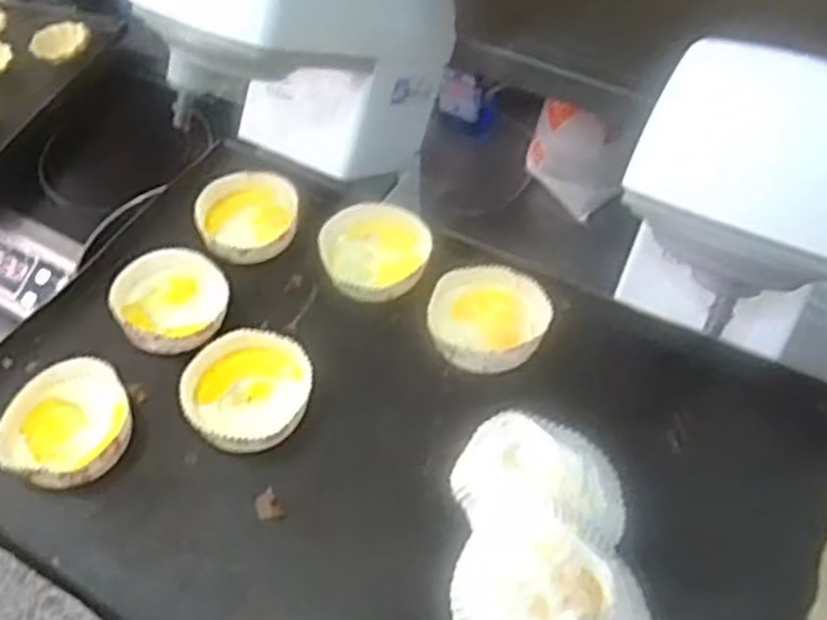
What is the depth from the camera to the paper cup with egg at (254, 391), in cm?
62.8
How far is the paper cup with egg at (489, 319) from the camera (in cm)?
65.3
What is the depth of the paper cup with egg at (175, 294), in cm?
68.5
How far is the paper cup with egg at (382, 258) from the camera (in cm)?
70.8
